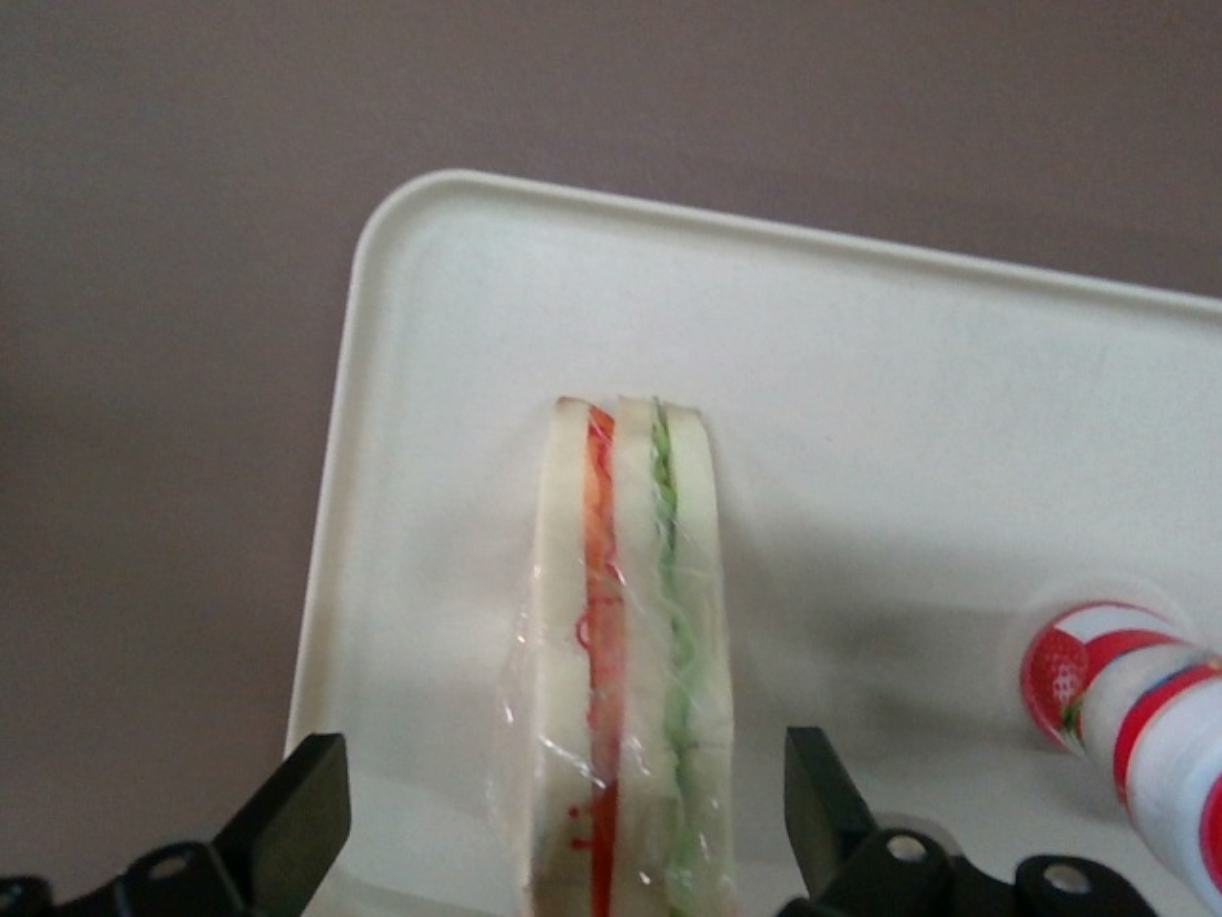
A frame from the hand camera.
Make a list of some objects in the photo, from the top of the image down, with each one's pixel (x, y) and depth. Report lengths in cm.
- white tray: [921, 453]; 22.9 cm
- red and white bottle: [1119, 684]; 18.7 cm
- wrapped sandwich: [631, 719]; 16.3 cm

